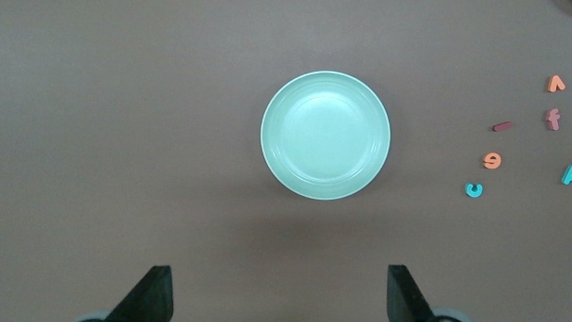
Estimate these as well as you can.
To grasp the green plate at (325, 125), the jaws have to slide right.
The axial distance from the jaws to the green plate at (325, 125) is 16.2 inches.
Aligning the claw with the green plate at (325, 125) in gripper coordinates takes 1.7 inches right and 1.6 inches up.
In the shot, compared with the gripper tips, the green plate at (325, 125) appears higher.
